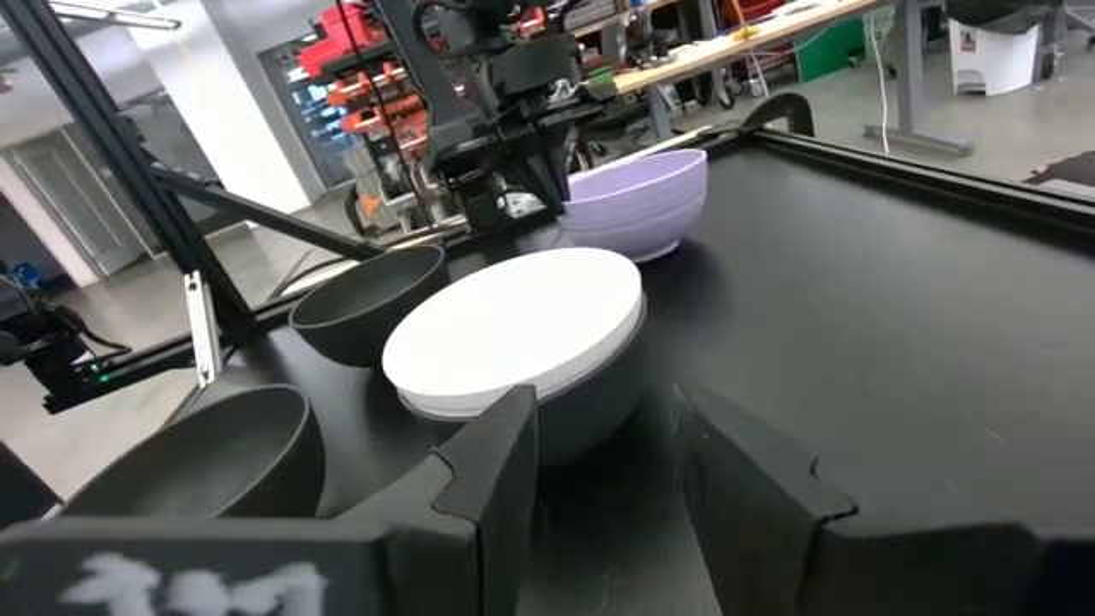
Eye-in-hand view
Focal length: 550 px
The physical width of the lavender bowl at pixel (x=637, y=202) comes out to 5 in.
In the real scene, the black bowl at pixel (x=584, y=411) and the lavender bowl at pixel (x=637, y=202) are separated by 10 in, point to point.
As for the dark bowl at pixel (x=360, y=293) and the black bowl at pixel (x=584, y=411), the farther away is the dark bowl.
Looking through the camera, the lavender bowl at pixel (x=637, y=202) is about 18 in away.
